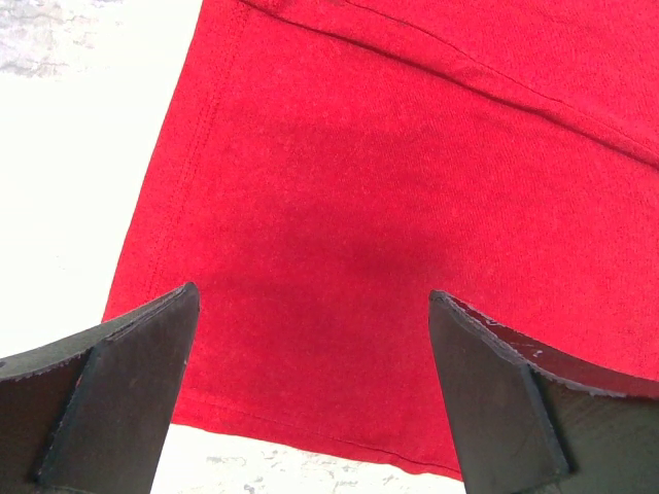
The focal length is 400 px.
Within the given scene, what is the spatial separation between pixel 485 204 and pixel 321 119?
0.119 metres

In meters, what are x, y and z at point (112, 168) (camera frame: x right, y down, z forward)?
(-0.119, -0.045, 0.220)

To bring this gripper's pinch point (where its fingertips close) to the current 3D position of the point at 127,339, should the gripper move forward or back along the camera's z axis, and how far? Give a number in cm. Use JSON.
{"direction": "back", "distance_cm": 5.1}

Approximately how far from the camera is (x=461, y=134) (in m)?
0.252

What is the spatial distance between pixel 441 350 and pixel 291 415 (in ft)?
0.513

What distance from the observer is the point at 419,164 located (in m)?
0.250

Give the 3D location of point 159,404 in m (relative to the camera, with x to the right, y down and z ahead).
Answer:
(-0.049, 0.045, 0.117)

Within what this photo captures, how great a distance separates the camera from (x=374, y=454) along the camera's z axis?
10.55 inches

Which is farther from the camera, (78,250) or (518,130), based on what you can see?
(518,130)

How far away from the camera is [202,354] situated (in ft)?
0.795

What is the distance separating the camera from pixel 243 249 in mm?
239

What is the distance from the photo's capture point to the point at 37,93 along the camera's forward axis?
209mm

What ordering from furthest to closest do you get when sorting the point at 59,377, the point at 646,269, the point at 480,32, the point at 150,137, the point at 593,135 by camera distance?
1. the point at 646,269
2. the point at 593,135
3. the point at 480,32
4. the point at 150,137
5. the point at 59,377

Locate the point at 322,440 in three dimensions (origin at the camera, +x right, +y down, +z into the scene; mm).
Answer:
(-3, 125, 262)

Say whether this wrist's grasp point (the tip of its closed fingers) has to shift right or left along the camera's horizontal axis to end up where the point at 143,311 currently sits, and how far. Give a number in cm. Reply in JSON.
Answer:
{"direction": "left", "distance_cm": 4.8}

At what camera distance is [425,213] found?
256mm

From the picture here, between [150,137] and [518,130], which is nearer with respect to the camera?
[150,137]

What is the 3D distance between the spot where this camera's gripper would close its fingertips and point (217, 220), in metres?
0.108

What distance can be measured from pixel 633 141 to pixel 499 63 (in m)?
0.113

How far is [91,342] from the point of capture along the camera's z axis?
0.299 feet

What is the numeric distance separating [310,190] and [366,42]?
0.092 m

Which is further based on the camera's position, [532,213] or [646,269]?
[646,269]

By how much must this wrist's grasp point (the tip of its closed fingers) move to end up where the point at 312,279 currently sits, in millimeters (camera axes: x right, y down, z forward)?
(-4, 1, 99)

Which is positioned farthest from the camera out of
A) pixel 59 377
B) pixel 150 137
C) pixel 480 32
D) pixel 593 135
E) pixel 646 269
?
pixel 646 269

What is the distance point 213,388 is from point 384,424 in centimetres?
11.5

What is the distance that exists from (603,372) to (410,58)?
0.694ft

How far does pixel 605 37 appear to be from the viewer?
260mm
